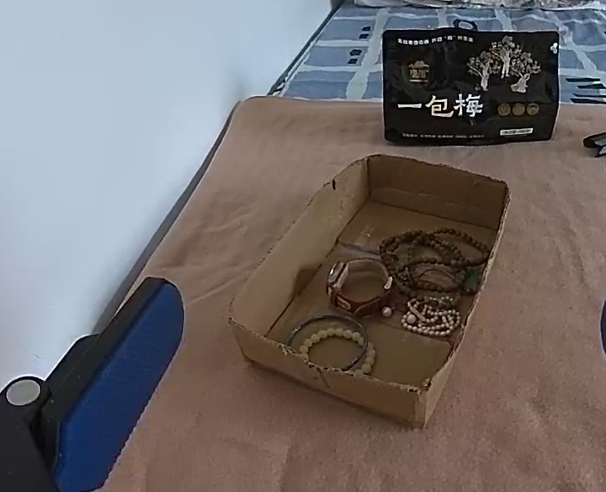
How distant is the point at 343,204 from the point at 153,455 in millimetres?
309

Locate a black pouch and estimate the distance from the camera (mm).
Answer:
(471, 99), 603 mm

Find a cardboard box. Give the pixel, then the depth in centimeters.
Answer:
(428, 199), 52.9 centimeters

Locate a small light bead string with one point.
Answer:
[432,315]

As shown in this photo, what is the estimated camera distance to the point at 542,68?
1.872 ft

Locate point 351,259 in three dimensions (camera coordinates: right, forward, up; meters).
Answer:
(0.046, 0.499, -0.013)

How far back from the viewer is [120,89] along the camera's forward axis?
1.611 ft

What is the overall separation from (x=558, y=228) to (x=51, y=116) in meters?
0.510

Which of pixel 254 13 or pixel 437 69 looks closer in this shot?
pixel 437 69

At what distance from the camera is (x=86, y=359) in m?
0.096

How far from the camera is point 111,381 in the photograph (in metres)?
0.097

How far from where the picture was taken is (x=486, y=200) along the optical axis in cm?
49.0

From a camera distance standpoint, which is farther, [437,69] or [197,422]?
[437,69]

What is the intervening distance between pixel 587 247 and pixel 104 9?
1.779ft

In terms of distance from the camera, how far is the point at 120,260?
20.70 inches

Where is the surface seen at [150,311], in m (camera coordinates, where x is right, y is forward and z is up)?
(-0.035, 0.113, -0.016)

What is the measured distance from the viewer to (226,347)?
44.3 cm

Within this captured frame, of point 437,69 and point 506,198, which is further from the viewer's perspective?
point 437,69

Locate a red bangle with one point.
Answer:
[359,286]

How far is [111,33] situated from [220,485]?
42.0cm

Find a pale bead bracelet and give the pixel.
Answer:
(329, 328)

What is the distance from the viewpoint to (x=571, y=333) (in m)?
0.394
